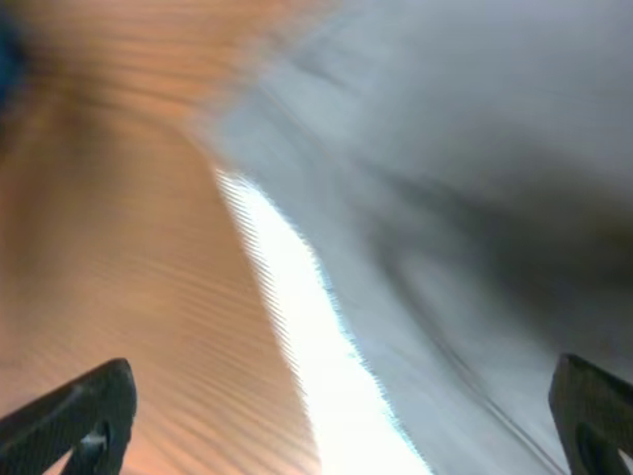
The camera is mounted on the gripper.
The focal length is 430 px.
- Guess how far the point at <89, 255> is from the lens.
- 293 millimetres.
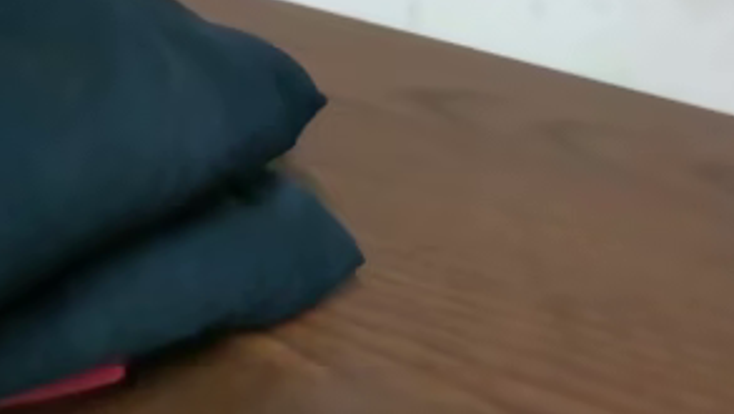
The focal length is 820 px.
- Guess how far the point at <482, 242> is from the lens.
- 408 millimetres.
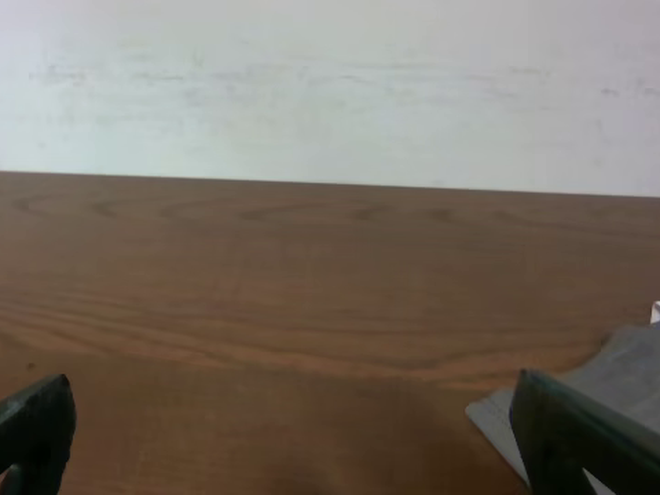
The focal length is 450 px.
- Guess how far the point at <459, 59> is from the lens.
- 529 millimetres.
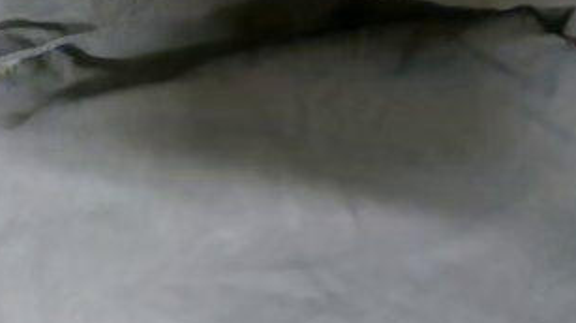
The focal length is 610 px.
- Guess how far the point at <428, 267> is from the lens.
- 202 millimetres.
